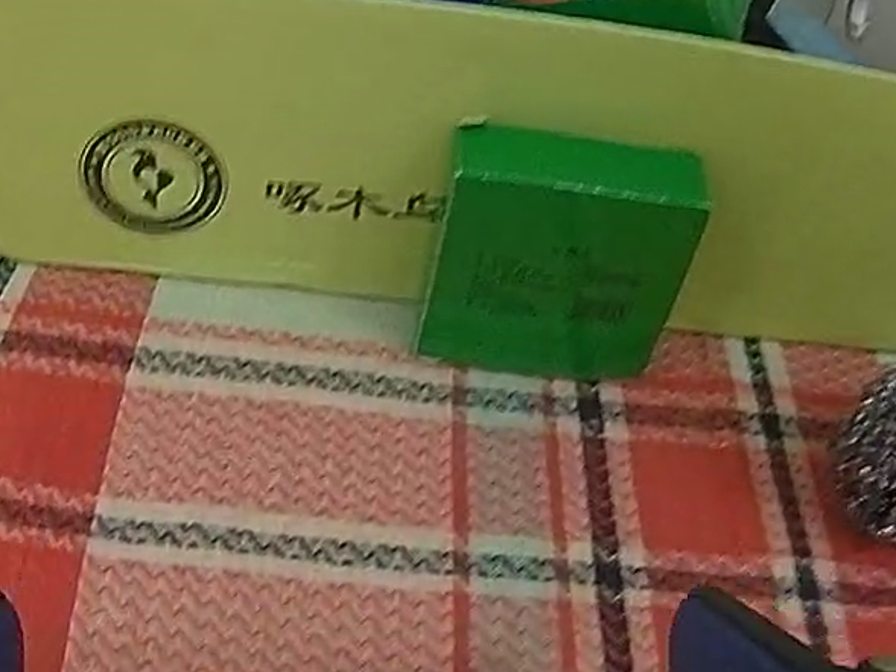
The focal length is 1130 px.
What is the depth value of the lime green storage box seen at (151, 123)? Roughly is fine. Reply in plain English.
The camera is separated from the lime green storage box seen at (151, 123) by 10 in.

Width across the small green box seen at (566, 248), please. Roughly is fine. Reply in plain English.
To fit around the small green box seen at (566, 248), the fingers should spread 2 in.

